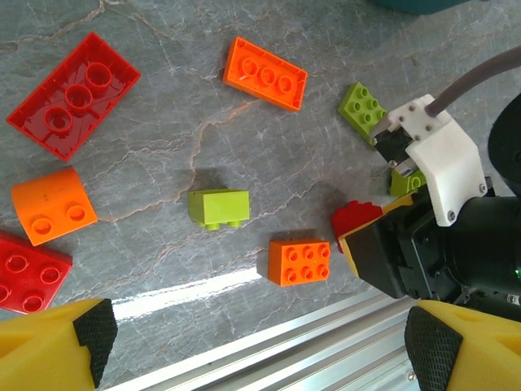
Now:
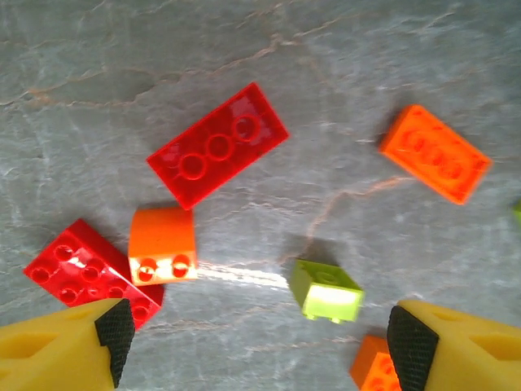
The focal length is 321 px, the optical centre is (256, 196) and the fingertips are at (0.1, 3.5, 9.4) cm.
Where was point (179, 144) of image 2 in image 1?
[36, 99]
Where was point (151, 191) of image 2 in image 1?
[24, 163]
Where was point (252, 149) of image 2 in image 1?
[112, 94]
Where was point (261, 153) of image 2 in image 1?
[121, 95]
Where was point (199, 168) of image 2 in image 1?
[65, 121]
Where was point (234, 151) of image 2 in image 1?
[95, 98]
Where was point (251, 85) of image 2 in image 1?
[91, 35]
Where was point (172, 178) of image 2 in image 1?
[41, 135]
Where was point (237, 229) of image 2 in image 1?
[125, 178]
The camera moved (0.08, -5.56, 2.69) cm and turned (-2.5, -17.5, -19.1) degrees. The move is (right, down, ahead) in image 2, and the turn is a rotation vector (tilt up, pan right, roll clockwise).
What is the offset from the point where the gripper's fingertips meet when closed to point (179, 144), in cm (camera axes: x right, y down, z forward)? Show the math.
Same point in image 1: (36, 99)
Lens distortion: small
With the camera's turn undone = (36, 99) rotated by (2.5, 17.5, 19.1) degrees = (193, 52)
Disparity in y = 52 − 144 = -92 px
Pixels from centre = 52 − 196 = -144 px
Depth = (focal length × move down − pixels from centre × move ahead) / disparity = (321 × (-5.56) − (-144) × 2.69) / (-92) = (-1784.76 − (-387.36)) / (-92) = -1397.4 / (-92) = 15.2 cm
Right of the camera = (x − centre x) × depth / focal length = (179 − 256) × 15.2 / 321 = -3.6 cm
Down from the camera = (y − centre y) × depth / focal length = (144 − 196) × 15.2 / 321 = -2.5 cm
Offset = (right, down, depth) − fingertips = (-3.6, -2.5, 15.2) − (0.1, 3.5, 9.4) = (-3.7, -6.0, 5.8) cm
Between the fingers? no
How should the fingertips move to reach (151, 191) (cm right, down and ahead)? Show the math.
Same point in image 1: (24, 163)
Lens distortion: small
With the camera's turn undone = (24, 163) rotated by (2.5, 17.5, 19.1) degrees = (168, 105)
Disparity in y = 105 − 191 = -86 px
Pixels from centre = 105 − 196 = -91 px
Depth = (focal length × move down − pixels from centre × move ahead) / disparity = (321 × (-5.56) − (-91) × 2.69) / (-86) = (-1784.76 − (-244.79)) / (-86) = -1539.97 / (-86) = 17.9 cm
Right of the camera = (x − centre x) × depth / focal length = (151 − 256) × 17.9 / 321 = -5.9 cm
Down from the camera = (y − centre y) × depth / focal length = (191 − 196) × 17.9 / 321 = -0.3 cm
Offset = (right, down, depth) − fingertips = (-5.9, -0.3, 17.9) − (0.1, 3.5, 9.4) = (-6.0, -3.8, 8.5) cm
Between the fingers? no
